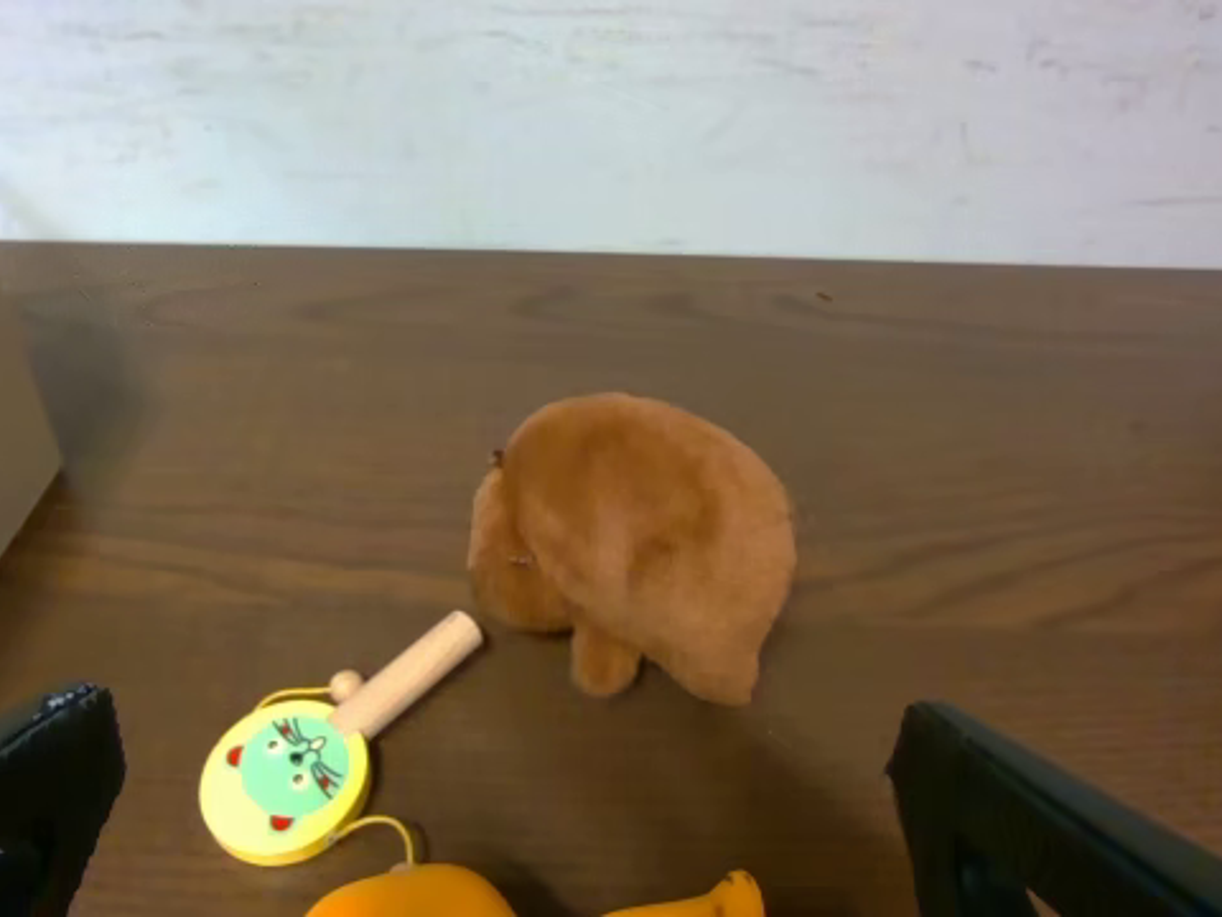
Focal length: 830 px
**I'm about to grab the plush near [635, 536]. How wide is it in inches?**
4.1 inches

